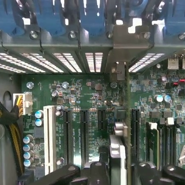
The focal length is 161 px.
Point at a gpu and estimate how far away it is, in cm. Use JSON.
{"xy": [119, 130], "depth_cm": 14.3}
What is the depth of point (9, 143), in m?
0.18
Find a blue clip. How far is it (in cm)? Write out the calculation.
Location: (91, 20)
Edges: (80, 18), (104, 17)
Apparent size = sqrt((104 - 80)**2 + (18 - 17)**2) = 24 px
True size ~ 1.2 cm
Distance = focal length * true size / apparent size = 161 * 1.2 / 24 = 8.0 cm
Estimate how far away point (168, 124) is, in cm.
18.4
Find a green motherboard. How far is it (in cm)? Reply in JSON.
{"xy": [91, 93], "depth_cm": 19.6}
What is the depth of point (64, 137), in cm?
19.4
